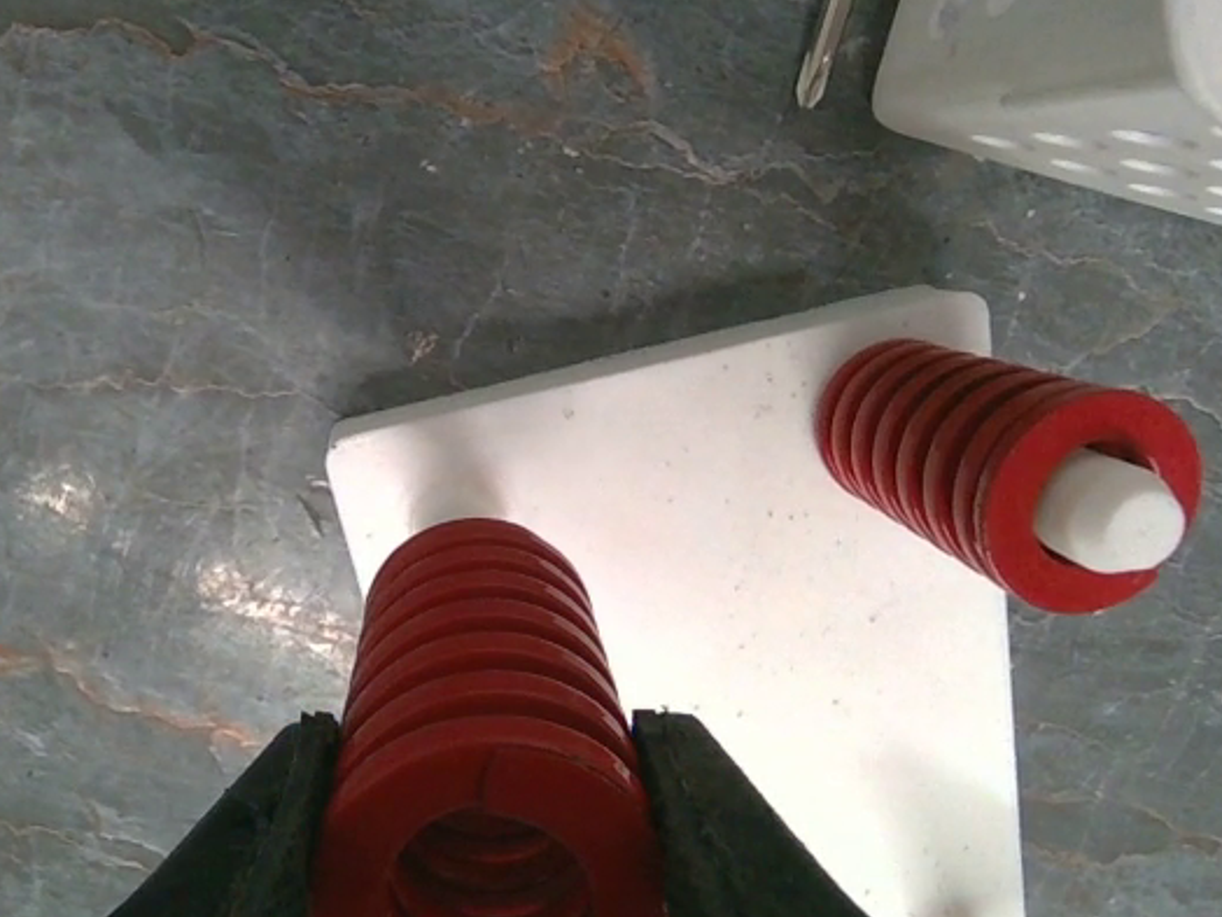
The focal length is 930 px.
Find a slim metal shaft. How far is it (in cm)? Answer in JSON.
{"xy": [833, 22], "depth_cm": 15.9}
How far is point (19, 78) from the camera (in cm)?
15.2
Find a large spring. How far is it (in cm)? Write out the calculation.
Pixel: (483, 687)
Endpoints: (336, 777), (637, 777)
Size in pixels = 637 − 336 = 301 px
Actual size ≈ 2.7 cm
Distance from the camera = focal length × actual size ÷ size in pixels = 930 × 2.7 ÷ 301 = 8.3 cm
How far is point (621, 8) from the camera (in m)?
0.157
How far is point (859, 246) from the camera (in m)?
0.173
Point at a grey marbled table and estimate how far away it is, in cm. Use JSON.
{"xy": [45, 267], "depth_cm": 16.1}
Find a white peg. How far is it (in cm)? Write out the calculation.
Pixel: (1113, 519)
Endpoints: (1091, 567), (1132, 465)
Size in pixels = √((1132 − 1091)² + (567 − 465)²) = 110 px
Actual size ≈ 1.3 cm
Distance from the camera = focal length × actual size ÷ size in pixels = 930 × 1.3 ÷ 110 = 11.0 cm
